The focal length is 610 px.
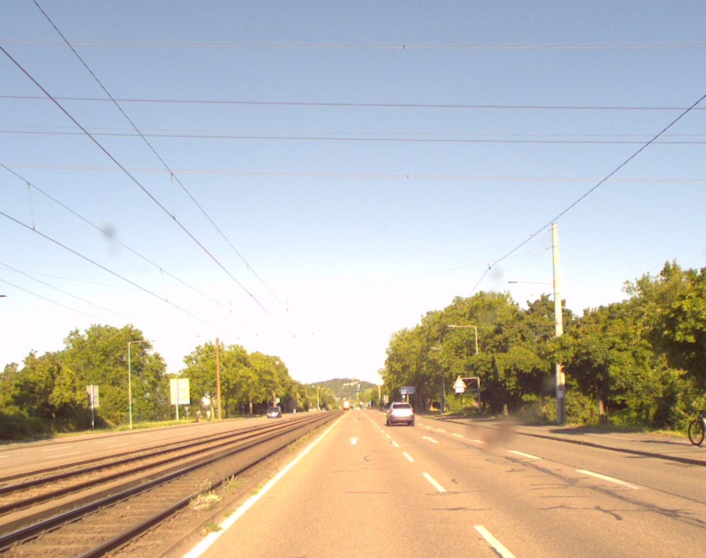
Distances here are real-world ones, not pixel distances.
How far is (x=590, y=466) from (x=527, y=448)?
6003mm

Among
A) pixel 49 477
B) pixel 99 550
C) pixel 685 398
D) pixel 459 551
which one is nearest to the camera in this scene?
pixel 459 551

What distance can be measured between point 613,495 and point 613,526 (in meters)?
2.64

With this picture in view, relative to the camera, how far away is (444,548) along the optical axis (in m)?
5.95

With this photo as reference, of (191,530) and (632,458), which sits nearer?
(191,530)

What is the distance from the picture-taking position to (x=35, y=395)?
45074 mm

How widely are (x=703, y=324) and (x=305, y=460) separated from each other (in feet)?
40.1

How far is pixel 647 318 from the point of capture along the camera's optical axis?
29499mm

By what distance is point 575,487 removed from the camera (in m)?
10.1

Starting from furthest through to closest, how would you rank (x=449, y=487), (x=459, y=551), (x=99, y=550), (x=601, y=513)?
(x=449, y=487) > (x=601, y=513) > (x=99, y=550) > (x=459, y=551)

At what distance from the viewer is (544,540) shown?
6.26m

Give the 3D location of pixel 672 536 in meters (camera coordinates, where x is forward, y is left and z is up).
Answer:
(6.30, -3.55, -2.79)

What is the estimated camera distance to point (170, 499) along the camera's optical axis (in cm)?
1065

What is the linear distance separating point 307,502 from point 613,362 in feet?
71.0

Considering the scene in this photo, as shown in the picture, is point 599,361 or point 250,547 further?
point 599,361

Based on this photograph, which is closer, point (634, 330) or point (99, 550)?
point (99, 550)

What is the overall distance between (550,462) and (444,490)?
219 inches

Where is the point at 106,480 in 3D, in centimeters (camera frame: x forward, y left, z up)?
(1357, 578, -464)

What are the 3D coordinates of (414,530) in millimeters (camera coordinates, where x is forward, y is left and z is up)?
(6959, -755, -3002)

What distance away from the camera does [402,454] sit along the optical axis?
695 inches

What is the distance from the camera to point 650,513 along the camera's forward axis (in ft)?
25.2

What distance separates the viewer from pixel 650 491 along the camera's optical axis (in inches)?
377

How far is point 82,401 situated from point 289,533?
150 ft
